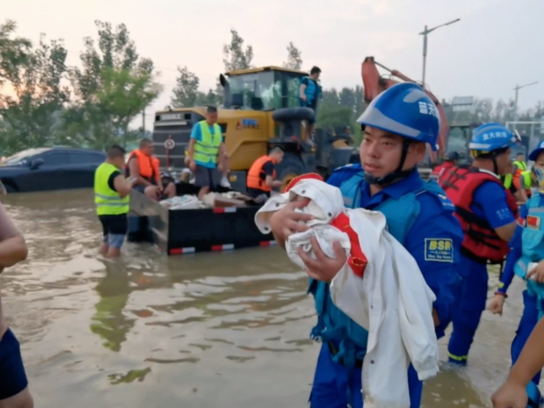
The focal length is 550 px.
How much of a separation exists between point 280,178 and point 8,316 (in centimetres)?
727

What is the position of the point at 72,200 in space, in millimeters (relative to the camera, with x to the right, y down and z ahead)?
(-5138, -83, 14363)

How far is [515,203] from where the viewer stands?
449 cm

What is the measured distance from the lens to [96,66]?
35.8 meters

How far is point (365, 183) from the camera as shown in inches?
91.9

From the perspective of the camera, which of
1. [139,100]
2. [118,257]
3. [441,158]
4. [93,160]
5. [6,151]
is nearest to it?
[118,257]

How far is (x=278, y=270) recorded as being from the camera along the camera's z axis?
7461 mm

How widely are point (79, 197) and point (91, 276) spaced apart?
8707mm

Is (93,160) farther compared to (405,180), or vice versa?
(93,160)

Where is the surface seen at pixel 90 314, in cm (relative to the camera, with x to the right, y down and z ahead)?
(-180, 110, 554)

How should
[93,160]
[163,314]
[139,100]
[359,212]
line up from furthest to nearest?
1. [139,100]
2. [93,160]
3. [163,314]
4. [359,212]

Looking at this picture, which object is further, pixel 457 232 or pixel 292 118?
pixel 292 118

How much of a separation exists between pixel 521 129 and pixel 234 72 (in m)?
43.2

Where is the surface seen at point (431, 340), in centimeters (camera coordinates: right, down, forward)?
(54, 46, 186)

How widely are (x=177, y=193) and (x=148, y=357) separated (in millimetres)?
5920

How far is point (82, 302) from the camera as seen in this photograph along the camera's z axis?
5946mm

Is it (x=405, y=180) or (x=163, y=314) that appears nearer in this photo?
(x=405, y=180)

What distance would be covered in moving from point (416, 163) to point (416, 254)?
0.40 m

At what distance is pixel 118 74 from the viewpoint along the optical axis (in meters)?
32.9

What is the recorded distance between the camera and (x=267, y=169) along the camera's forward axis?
9747mm

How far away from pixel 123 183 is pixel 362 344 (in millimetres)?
5849

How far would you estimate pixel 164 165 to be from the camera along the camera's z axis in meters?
12.8

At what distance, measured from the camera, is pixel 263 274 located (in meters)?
7.23
